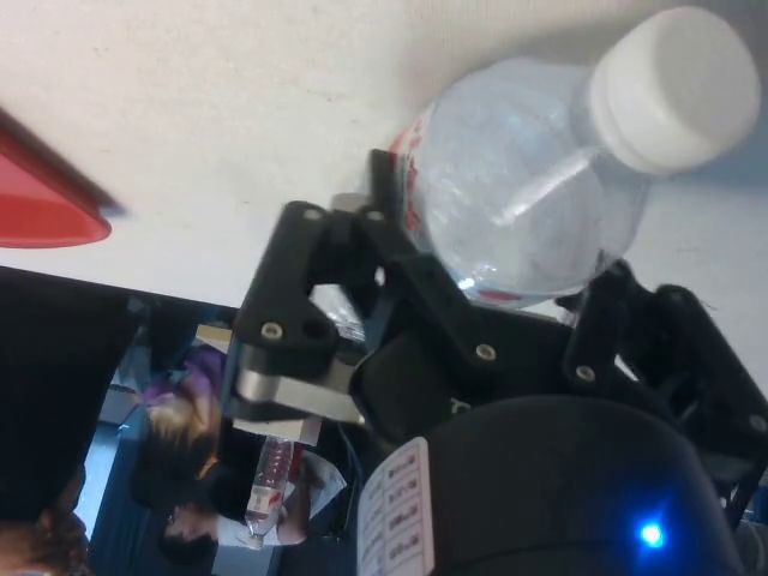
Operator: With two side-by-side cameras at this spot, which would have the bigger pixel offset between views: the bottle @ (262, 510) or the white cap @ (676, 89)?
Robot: the white cap
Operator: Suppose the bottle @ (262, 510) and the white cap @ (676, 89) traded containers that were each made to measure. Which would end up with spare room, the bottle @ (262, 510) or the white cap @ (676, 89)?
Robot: the white cap
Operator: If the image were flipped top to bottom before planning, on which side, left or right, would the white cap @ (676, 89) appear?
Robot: right
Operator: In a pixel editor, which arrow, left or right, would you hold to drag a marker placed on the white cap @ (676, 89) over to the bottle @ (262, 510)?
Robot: left
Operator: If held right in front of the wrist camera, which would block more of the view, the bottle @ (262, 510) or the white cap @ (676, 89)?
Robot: the bottle
